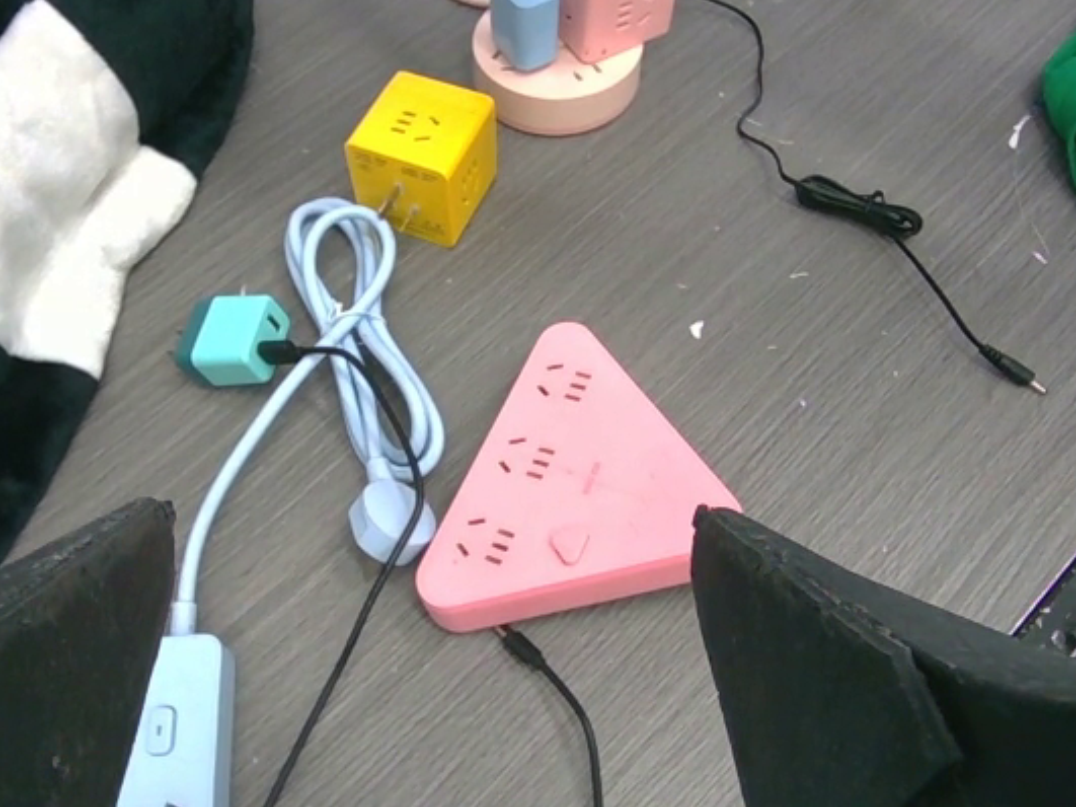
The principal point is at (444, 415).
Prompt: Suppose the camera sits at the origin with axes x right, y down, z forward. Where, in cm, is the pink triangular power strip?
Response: (5.0, 4.7, 35.6)

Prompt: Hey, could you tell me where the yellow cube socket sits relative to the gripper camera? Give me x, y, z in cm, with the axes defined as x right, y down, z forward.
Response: (-1.3, -13.1, 43.5)

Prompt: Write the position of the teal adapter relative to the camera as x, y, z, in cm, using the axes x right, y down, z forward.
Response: (-10.3, -4.7, 42.7)

